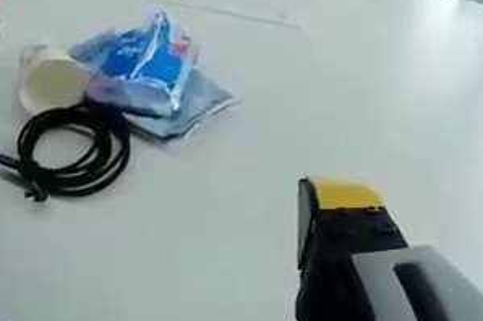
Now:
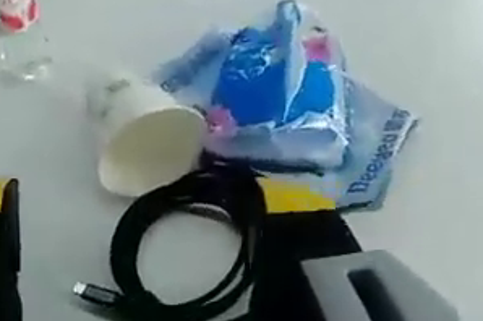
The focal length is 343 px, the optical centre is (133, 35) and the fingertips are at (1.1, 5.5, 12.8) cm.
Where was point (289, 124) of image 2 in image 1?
[134, 79]
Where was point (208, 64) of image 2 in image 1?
[103, 50]
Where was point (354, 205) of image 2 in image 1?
[171, 135]
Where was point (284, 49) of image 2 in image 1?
[149, 41]
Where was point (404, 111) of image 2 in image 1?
[230, 95]
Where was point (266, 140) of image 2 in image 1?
[123, 91]
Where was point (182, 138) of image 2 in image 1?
[72, 81]
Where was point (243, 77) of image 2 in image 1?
[120, 56]
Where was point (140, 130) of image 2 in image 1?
[47, 70]
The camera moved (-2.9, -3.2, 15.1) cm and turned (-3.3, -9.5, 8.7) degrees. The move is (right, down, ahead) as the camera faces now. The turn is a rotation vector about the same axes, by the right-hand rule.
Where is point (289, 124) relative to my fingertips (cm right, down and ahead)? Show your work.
Match in image 1: (134, 79)
Lens distortion: too large to triangulate
Depth by eye: about 18.4 cm
Right of the camera: about 9.2 cm
Down from the camera: about 5.3 cm
Offset = (right, down, depth) - fingertips = (9.2, 5.3, 18.4) - (1.1, 5.5, 12.8) = (8.1, -0.2, 5.6) cm
Is that point where the fingertips would close? no
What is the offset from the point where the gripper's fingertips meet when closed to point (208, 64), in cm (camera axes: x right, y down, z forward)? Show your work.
Match in image 1: (103, 50)
Lens distortion: small
Without the rotation = (103, 50) rotated by (3.3, 9.5, -8.7) degrees = (161, 30)
Disparity in x = 161 - 208 = -47 px
Pixels from centre = 161 - 133 = 28 px
Depth = (focal length * move right - pixels from centre * move ahead) / disparity = (343 * (-2.9) - 28 * 15.1) / (-47) = (-994.7 - 422.8) / (-47) = -1417.5 / (-47) = 30.2 cm
Right of the camera = (x - centre x) * depth / focal length = (208 - 133) * 30.2 / 343 = 6.6 cm
Down from the camera = (y - centre y) * depth / focal length = (64 - 35) * 30.2 / 343 = 2.6 cm
Offset = (right, down, depth) - fingertips = (6.6, 2.6, 30.2) - (1.1, 5.5, 12.8) = (5.5, -2.9, 17.4) cm
Is that point where the fingertips would close? no
